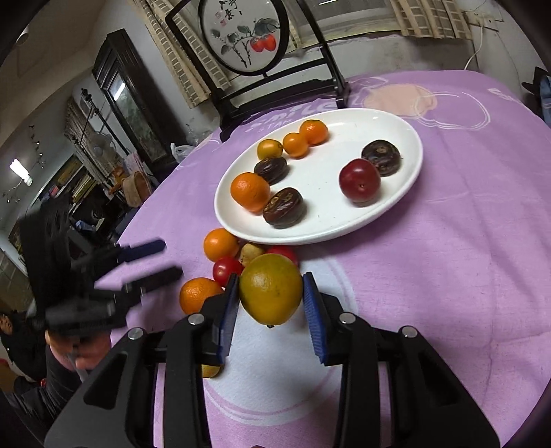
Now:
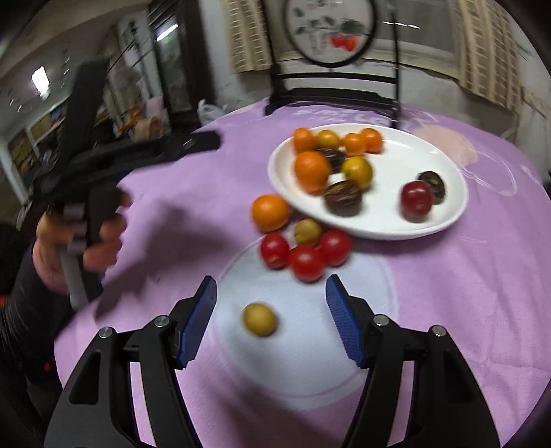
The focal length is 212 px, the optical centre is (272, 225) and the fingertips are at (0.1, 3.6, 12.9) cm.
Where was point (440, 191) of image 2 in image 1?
[392, 158]
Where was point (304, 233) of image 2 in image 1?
[248, 257]
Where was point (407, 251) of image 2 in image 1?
[364, 241]
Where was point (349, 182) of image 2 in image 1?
[285, 189]
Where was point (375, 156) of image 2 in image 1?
[320, 147]
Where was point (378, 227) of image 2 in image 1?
[325, 226]
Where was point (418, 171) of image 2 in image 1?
[363, 145]
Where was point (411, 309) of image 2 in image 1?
[374, 308]
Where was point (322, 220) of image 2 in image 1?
[261, 240]
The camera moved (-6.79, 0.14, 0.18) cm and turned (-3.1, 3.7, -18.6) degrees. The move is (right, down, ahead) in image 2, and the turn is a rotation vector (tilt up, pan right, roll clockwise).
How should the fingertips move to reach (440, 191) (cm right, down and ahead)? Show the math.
In image 1: (392, 158)
Lens distortion: too large to triangulate
Depth by eye ≈ 18.3 cm
Right of the camera ≈ 19.1 cm
Down from the camera ≈ -3.8 cm
Offset = (right, down, depth) - fingertips = (19.1, -3.8, 18.3) - (0.1, 3.6, 12.9) = (19.0, -7.4, 5.4) cm
Is that point where the fingertips would close? no
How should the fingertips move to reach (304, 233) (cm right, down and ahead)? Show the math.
In image 1: (248, 257)
Lens distortion: small
With the camera's turn undone = (248, 257) rotated by (3.1, -3.7, 18.6) degrees = (227, 234)
Shift in x = 227 - 304 = -77 px
Pixels from centre = 227 - 272 = -45 px
Depth = (focal length × move right - pixels from centre × move ahead) / shift = (212 × (-6.79) - (-45) × 0.18) / (-77) = (-1439.48 - (-8.1)) / (-77) = -1431.38 / (-77) = 18.6 cm
Right of the camera = (x - centre x) × depth / focal length = (304 - 272) × 18.6 / 212 = 2.8 cm
Down from the camera = (y - centre y) × depth / focal length = (233 - 225) × 18.6 / 212 = 0.7 cm
Offset = (right, down, depth) - fingertips = (2.8, 0.7, 18.6) - (0.1, 3.6, 12.9) = (2.7, -2.9, 5.7) cm
Is that point where the fingertips would close? no
